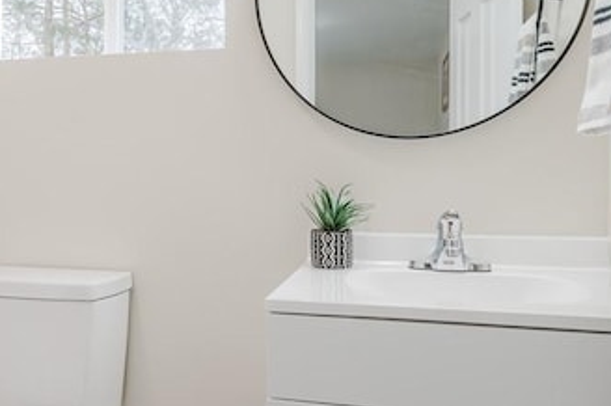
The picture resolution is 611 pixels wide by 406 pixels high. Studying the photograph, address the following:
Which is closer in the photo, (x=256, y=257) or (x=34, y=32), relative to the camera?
(x=256, y=257)

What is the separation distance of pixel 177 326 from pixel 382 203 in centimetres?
60

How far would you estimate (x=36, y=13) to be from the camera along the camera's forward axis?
196cm

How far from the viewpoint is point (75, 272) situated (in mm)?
1620

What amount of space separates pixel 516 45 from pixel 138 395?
4.06 feet

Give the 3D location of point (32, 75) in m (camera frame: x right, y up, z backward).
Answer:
(-0.74, 0.35, -1.68)

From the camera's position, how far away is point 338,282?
1.30 metres

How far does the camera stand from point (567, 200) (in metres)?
1.50

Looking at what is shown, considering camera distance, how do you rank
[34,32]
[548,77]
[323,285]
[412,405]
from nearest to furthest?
[412,405]
[323,285]
[548,77]
[34,32]

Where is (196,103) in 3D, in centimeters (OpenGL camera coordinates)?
(-28, 25, -160)

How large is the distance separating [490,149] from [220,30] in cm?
82

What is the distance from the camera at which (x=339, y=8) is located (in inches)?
60.9

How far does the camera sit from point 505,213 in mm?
1513

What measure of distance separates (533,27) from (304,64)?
0.50 meters

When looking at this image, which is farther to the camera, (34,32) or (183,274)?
(34,32)

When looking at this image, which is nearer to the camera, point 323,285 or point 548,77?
point 323,285

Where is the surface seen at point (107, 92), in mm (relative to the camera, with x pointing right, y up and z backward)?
(-522, 291, -1642)

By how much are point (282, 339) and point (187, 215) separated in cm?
63

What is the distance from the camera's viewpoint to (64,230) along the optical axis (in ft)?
5.51

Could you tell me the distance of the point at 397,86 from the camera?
152cm

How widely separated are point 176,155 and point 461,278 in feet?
2.41

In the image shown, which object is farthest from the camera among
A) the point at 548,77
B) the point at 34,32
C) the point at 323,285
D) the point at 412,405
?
the point at 34,32

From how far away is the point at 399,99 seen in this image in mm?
1522
